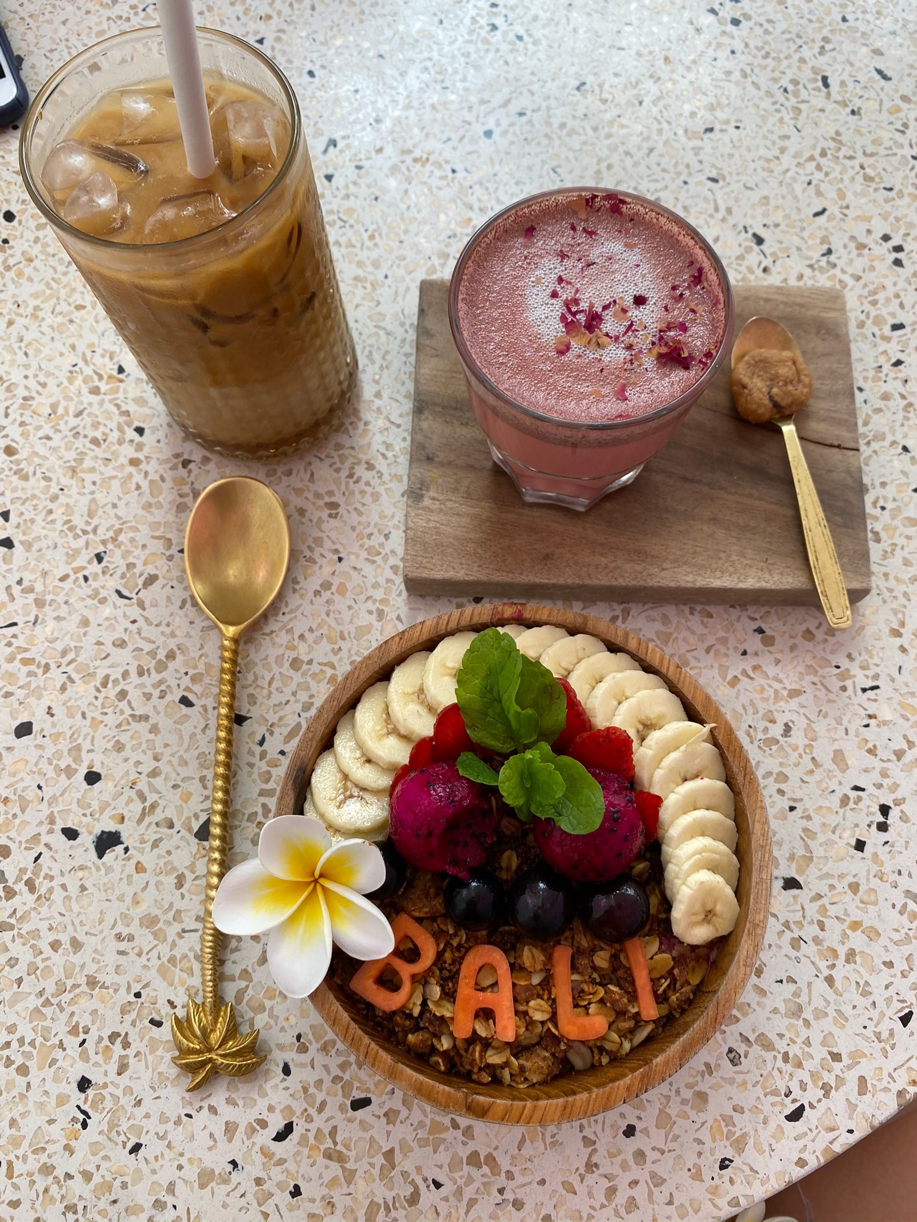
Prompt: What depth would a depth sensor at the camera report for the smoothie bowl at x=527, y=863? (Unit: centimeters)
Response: around 38 centimeters

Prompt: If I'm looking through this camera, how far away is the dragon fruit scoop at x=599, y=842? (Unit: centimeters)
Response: around 35 centimeters

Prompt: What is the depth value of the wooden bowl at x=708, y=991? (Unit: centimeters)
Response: around 36 centimeters

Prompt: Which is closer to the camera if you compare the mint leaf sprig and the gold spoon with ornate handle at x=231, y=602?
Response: the mint leaf sprig

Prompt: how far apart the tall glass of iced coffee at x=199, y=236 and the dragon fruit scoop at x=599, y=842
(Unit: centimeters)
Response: around 18 centimeters

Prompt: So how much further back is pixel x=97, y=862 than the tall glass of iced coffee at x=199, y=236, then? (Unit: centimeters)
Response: around 7 centimeters

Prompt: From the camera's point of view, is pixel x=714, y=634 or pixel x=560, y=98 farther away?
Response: pixel x=560, y=98

